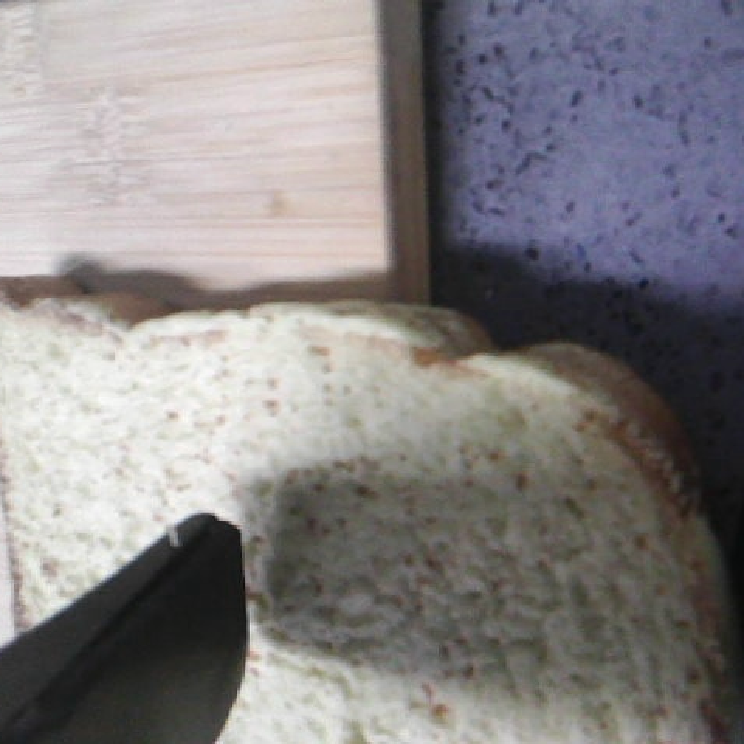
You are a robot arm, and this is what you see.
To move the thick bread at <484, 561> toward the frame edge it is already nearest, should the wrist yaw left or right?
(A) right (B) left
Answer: (B)
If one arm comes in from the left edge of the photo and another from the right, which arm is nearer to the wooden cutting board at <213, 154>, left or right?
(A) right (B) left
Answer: (B)
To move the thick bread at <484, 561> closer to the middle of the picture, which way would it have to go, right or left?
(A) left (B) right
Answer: (A)
